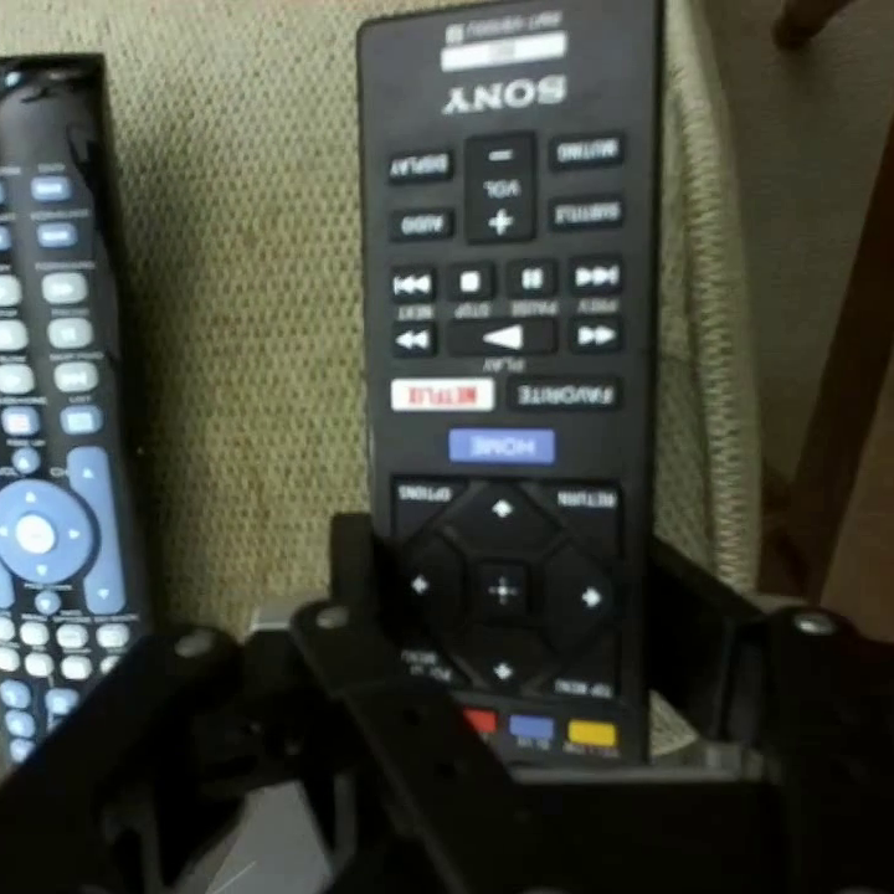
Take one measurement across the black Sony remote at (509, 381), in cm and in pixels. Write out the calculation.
Actual size: about 4.3 cm
Edges: (366, 379), (654, 384)
Size in the image = sqrt((654 - 366)^2 + (384 - 379)^2) = 288 px
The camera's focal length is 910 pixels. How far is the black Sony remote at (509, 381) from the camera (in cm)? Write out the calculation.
Depth = focal length * actual size / size in the image = 910 * 4.3 / 288 = 13.6 cm
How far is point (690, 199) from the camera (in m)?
0.198
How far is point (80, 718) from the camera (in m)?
0.104
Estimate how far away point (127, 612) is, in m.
0.204
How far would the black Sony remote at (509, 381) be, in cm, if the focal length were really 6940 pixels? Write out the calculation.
Depth = focal length * actual size / size in the image = 6940 * 4.3 / 288 = 103.6 cm
